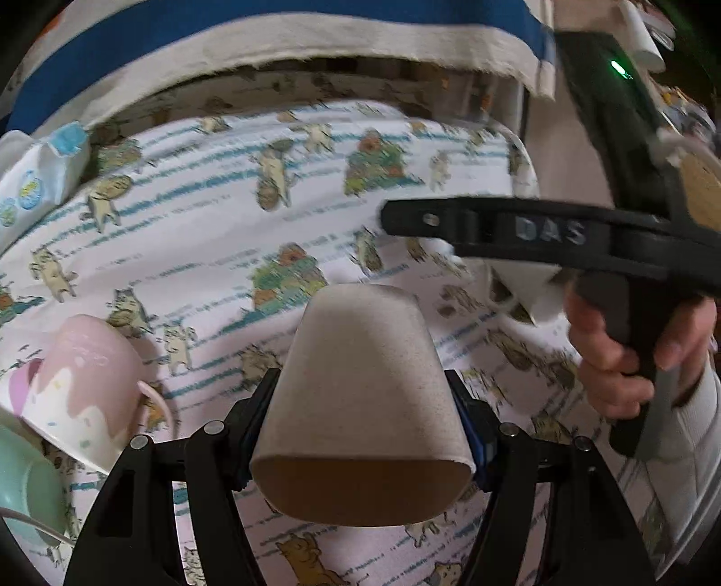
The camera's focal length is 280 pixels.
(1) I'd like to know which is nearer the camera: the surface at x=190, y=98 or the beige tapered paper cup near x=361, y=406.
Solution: The beige tapered paper cup near x=361, y=406 is closer to the camera.
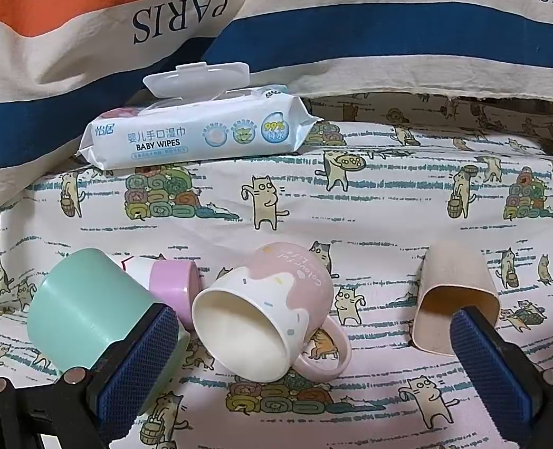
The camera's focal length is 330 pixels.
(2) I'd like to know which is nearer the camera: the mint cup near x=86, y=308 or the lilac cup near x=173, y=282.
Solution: The mint cup is closer to the camera.
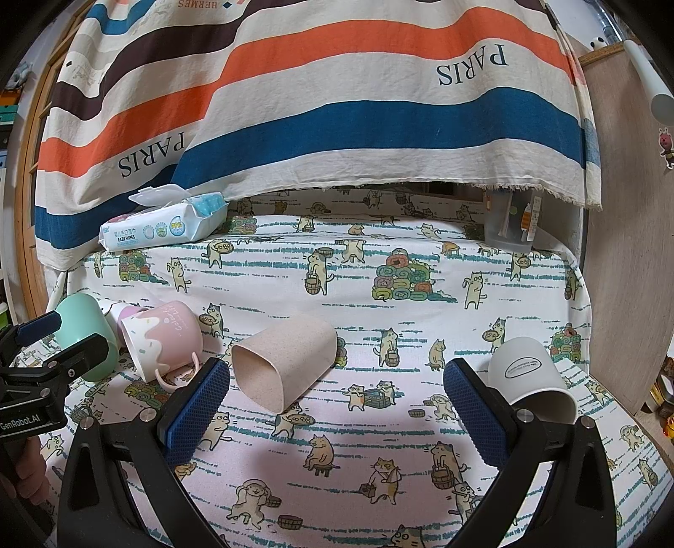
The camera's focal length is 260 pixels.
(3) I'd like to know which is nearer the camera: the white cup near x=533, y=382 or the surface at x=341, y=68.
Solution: The white cup near x=533, y=382 is closer to the camera.
